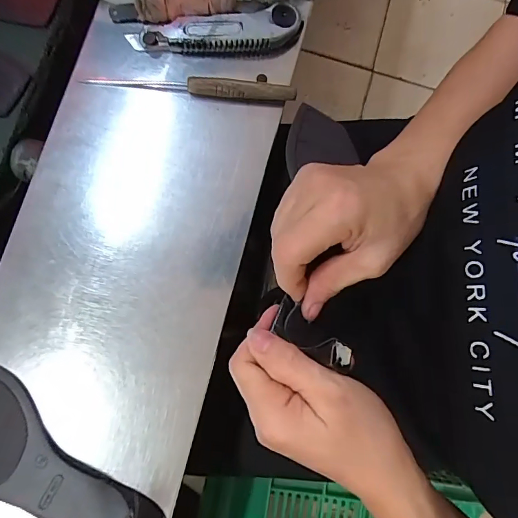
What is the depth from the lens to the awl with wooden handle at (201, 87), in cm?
36.7
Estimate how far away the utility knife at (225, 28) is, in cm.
38.1
